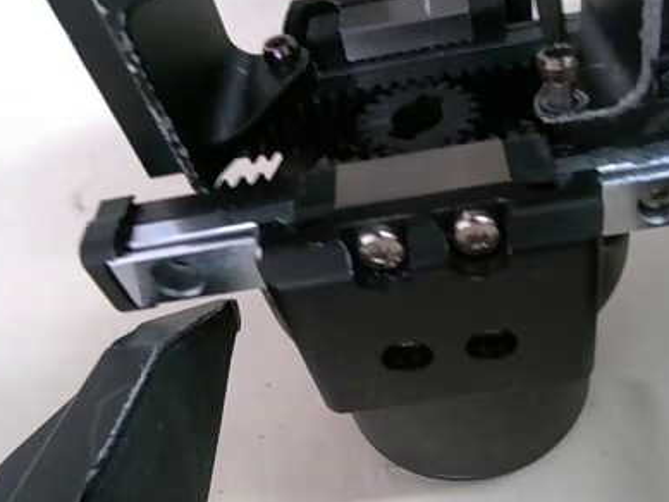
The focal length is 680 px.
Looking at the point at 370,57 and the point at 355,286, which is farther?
the point at 370,57

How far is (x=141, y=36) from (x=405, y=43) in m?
0.041

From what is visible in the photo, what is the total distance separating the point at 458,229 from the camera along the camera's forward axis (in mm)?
67

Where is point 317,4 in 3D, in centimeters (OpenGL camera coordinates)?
(-0.2, 3.7, -10.3)

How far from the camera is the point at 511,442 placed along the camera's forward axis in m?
0.104

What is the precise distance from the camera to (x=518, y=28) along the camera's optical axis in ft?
0.316

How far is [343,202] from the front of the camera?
0.235 ft

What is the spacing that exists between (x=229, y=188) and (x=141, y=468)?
0.034m

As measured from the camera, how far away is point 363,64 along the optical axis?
98mm

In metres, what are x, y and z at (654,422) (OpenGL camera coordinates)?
(0.056, -0.030, -0.112)

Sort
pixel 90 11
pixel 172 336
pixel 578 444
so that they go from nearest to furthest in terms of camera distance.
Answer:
pixel 90 11 < pixel 172 336 < pixel 578 444

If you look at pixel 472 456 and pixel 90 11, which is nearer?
pixel 90 11

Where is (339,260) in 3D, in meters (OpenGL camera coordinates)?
(0.001, -0.001, -0.069)

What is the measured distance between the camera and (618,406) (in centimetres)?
11.6

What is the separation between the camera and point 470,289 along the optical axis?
2.73 inches

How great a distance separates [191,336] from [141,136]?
0.090ft

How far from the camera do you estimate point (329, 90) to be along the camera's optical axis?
97 millimetres

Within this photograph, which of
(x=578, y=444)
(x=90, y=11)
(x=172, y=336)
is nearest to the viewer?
(x=90, y=11)

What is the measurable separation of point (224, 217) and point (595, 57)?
4.8cm

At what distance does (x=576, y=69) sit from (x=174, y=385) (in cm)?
6.2

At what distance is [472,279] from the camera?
0.224 ft

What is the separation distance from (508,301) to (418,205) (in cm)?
1.4

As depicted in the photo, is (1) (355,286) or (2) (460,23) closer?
(1) (355,286)
